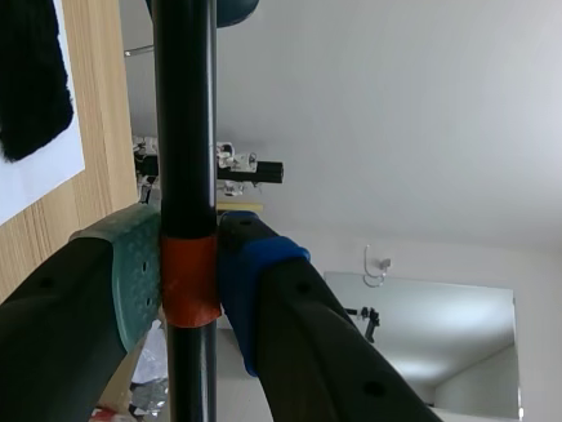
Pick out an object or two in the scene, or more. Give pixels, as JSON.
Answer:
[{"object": "rod", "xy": [182, 98]}]

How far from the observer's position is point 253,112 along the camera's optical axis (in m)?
1.82

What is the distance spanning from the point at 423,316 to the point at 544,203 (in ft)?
2.51

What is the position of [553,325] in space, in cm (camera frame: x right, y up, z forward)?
(124.9, -52.8, 240.9)

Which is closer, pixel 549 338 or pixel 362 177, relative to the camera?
pixel 362 177

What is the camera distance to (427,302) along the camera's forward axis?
2512 mm

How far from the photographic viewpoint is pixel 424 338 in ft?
8.14

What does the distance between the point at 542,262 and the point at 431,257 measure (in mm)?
507

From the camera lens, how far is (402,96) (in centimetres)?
164.6

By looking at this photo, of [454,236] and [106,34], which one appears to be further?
[454,236]

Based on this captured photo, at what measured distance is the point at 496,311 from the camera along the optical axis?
2458mm

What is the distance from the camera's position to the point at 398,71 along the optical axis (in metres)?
1.55

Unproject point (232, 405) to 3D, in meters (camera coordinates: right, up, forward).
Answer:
(-0.227, -0.910, 2.338)

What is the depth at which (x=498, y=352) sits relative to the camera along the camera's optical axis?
2.42 metres

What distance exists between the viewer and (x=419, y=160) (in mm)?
1954

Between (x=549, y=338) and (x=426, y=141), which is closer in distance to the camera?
(x=426, y=141)

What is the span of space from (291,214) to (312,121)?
31.09 inches

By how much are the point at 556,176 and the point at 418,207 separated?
551mm
